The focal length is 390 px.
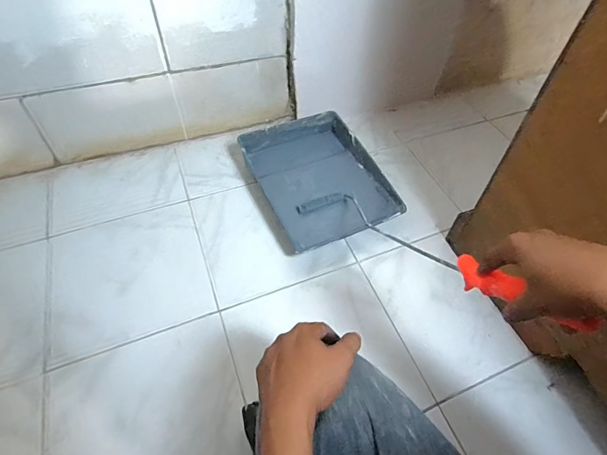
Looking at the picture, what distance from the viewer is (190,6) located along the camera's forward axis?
81.5 cm

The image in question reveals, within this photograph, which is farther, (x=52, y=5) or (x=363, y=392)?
(x=52, y=5)

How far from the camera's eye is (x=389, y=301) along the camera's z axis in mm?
798

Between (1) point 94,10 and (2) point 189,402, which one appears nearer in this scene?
(2) point 189,402

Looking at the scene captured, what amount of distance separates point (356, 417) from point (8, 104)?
37.44 inches

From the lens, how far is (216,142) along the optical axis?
107.8 cm

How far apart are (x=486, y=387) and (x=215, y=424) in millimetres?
471

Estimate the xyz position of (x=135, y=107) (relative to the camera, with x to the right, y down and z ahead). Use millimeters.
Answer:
(-413, -299, 957)

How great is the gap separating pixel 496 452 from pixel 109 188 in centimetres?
97.0

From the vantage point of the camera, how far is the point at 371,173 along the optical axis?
968mm

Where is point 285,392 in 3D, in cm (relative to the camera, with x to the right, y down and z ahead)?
(-1.6, 15.9, 39.4)

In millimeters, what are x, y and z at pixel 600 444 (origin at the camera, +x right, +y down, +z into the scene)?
(490, 354, 653)

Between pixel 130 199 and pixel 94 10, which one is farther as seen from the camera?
pixel 130 199

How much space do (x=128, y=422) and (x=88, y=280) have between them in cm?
30.1

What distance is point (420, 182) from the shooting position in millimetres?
1013

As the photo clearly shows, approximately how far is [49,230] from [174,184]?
28.5cm

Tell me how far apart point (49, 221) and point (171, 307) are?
0.388 m

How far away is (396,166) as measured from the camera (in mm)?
1046

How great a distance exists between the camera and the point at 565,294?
0.339 meters

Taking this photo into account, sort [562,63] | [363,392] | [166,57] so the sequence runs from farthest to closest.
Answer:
1. [166,57]
2. [562,63]
3. [363,392]

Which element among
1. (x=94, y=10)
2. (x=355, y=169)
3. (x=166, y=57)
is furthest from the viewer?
(x=355, y=169)

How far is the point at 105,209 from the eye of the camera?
931 mm

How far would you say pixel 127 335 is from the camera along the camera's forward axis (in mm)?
753
